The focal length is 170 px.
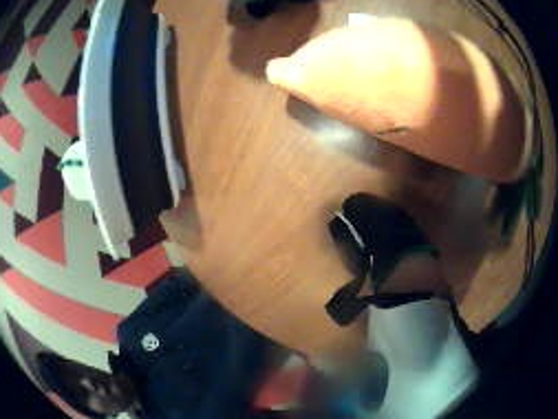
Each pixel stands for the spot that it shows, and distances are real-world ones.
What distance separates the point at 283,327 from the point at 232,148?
0.824 ft

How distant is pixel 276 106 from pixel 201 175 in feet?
0.42

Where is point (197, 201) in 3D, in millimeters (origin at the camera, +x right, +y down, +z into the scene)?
(-111, -8, 220)

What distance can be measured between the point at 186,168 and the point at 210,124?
0.08m

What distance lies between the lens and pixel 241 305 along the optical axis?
10.43 inches

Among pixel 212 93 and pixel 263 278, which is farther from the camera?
pixel 263 278

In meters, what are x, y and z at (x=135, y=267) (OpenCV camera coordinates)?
(-1.043, 0.489, 1.006)

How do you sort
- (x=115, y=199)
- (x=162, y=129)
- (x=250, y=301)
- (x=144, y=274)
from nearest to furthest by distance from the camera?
(x=115, y=199) → (x=162, y=129) → (x=250, y=301) → (x=144, y=274)

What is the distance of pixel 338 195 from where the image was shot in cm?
12.3

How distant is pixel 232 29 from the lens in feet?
0.34

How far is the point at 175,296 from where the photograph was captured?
1.457 feet

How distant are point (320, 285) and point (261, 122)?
16.2cm

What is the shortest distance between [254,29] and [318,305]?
0.28m

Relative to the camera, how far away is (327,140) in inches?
4.41

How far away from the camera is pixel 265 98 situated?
120 millimetres

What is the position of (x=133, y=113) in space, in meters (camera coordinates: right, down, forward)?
(-0.155, -0.096, 0.124)

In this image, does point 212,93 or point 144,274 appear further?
point 144,274

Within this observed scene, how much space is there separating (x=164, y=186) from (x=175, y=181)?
0.01m

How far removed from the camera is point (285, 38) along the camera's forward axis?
91mm

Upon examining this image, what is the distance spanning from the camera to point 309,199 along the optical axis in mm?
136

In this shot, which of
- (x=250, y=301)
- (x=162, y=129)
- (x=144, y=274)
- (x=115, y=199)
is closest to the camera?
(x=115, y=199)

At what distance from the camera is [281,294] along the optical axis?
19.9 centimetres

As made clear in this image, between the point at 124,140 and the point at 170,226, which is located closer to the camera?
the point at 124,140
